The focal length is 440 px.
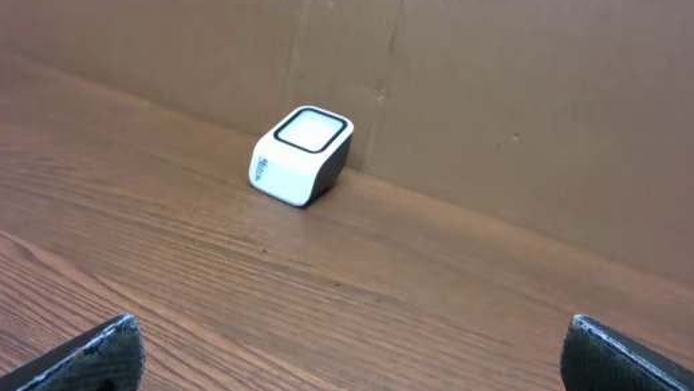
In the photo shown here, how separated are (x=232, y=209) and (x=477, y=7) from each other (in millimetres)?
391

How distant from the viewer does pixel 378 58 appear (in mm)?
602

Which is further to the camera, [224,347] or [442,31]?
[442,31]

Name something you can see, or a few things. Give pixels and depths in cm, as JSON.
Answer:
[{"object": "cardboard wall", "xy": [529, 74], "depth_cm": 54.3}]

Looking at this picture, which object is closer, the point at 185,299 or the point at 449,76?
the point at 185,299

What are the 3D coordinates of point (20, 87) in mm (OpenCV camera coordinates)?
(-517, -171, 680)

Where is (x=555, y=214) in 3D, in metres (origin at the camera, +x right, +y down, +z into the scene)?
(0.285, 0.026, 0.592)

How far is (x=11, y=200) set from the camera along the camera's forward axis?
1.389 feet

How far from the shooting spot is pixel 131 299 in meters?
0.34

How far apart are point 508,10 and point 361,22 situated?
0.19m

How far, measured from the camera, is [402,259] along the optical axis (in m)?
0.48

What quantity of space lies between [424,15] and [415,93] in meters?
0.10

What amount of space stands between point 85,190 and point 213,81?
30.9 cm

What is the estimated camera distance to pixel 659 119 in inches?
20.12

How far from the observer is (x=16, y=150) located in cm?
50.7

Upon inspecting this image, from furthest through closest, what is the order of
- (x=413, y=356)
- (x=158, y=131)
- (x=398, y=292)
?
(x=158, y=131) > (x=398, y=292) > (x=413, y=356)

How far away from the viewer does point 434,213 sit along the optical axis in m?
0.59

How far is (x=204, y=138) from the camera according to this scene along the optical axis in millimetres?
650
